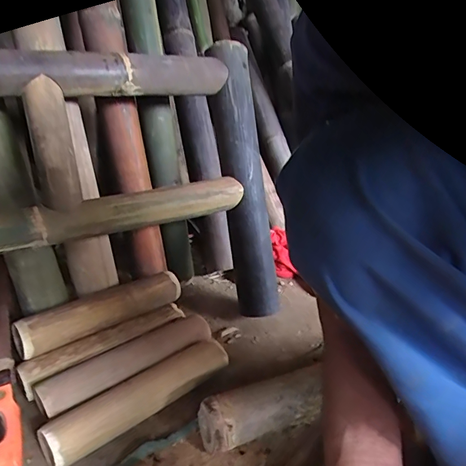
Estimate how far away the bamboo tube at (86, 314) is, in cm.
66.7
